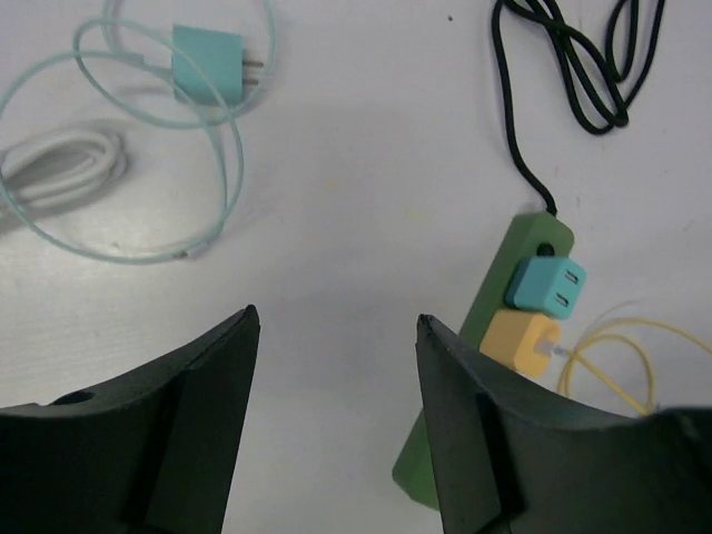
Align with the yellow plug at (515, 334): left or right? From what I can see, right.
Does the end effector have to travel left to line up with the green power strip at (532, 230)? (yes/no) no
Given the gripper's current pointing direction, how far ahead of the fingertips is the green power strip at (532, 230)? Measure in centimetres. Round it. 17cm in the pointing direction.
What forward advance puts the fingertips level with the yellow plug at (515, 334)? Measure in centimetres. Round it. 8cm along the approach axis.
